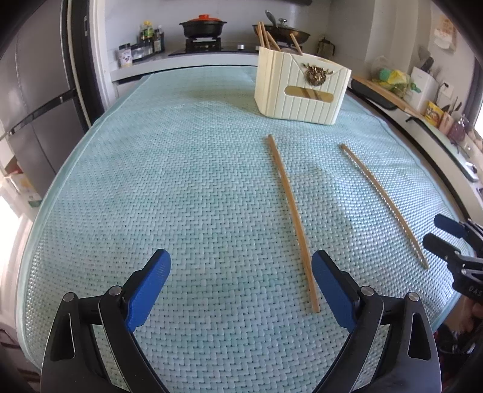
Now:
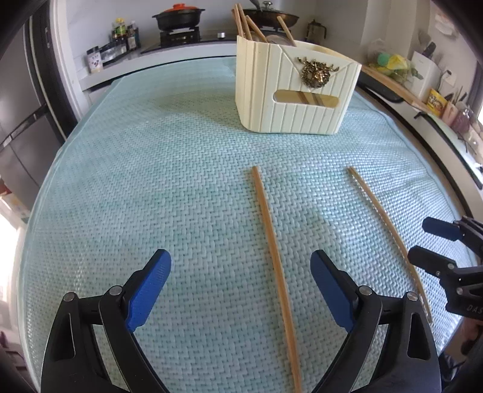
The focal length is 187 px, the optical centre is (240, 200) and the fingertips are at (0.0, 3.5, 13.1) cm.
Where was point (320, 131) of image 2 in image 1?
[320, 121]
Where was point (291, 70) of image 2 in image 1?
[298, 72]
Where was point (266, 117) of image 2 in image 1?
[278, 106]
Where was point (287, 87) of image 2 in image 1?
[295, 84]
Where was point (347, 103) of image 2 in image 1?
[340, 100]
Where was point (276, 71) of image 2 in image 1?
[287, 72]
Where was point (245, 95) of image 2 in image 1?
[264, 89]
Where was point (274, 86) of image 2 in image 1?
[285, 83]
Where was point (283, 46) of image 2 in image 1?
[293, 55]
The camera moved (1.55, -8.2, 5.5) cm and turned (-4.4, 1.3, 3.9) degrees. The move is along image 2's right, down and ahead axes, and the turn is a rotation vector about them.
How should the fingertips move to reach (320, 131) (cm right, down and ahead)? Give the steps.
Same point in image 1: (320, 121)
Lens distortion: too large to triangulate
Depth by eye ≈ 24.5 cm
Right of the camera ≈ 11.9 cm
Down from the camera ≈ -10.2 cm
From the fingertips = (right, down, depth) − fingertips = (11.9, -10.2, 24.5) − (0.0, 3.5, 13.1) = (11.9, -13.7, 11.4) cm
Would the fingertips close on that exact spot? no
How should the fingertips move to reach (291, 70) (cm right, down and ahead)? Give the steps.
Same point in image 1: (298, 72)
Lens distortion: too large to triangulate
Depth by eye ≈ 16.8 cm
Right of the camera ≈ 5.8 cm
Down from the camera ≈ -14.6 cm
From the fingertips = (right, down, depth) − fingertips = (5.8, -14.6, 16.8) − (0.0, 3.5, 13.1) = (5.8, -18.1, 3.7) cm
Would the fingertips close on that exact spot? no
